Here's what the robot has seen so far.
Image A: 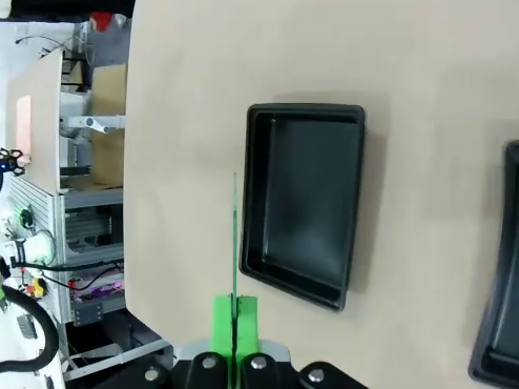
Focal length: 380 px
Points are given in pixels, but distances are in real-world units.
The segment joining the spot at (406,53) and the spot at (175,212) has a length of 38.5 centimetres.
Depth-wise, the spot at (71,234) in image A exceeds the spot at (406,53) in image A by 171.0 centimetres.
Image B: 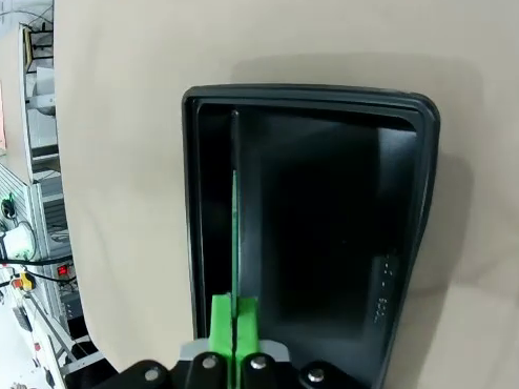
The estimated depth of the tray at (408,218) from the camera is 13.2 centimetres.
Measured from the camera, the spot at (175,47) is 24.8 centimetres away.
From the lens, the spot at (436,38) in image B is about 13.6 centimetres away.
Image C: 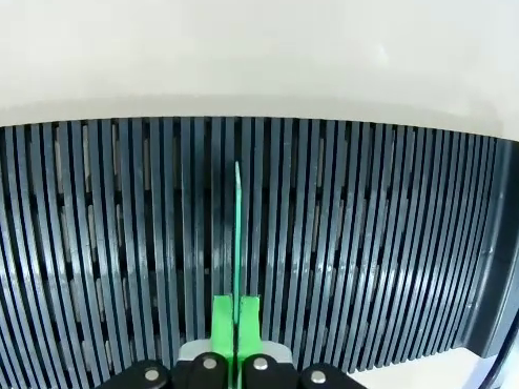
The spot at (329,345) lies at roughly 24.2 centimetres from the camera.
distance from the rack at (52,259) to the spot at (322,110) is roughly 18.2 centimetres
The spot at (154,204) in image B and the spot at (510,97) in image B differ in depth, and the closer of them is the spot at (510,97) in image B.
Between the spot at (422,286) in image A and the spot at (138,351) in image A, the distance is 196.9 centimetres.
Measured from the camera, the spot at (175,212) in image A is 54.9 centimetres away.
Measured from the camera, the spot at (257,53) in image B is 20.1 centimetres away.
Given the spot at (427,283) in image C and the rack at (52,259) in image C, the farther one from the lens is the spot at (427,283) in image C.
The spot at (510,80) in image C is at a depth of 25.7 centimetres.
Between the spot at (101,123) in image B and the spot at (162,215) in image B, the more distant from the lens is the spot at (101,123) in image B.
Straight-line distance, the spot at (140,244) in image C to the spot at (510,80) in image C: 30.9 centimetres.
